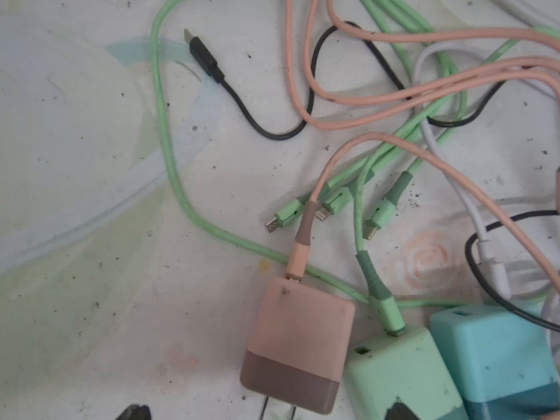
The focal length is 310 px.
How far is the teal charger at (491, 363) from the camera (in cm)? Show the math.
Real size ≈ 4.2 cm
Endpoints: (452, 376), (547, 345)
Apparent size = √((547 - 452)² + (376 - 345)²) = 100 px
Distance = focal length · real size / apparent size = 310 · 4.2 / 100 = 13.0 cm
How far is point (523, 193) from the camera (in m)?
0.175
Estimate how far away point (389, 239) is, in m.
0.167
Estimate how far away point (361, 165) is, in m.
0.167
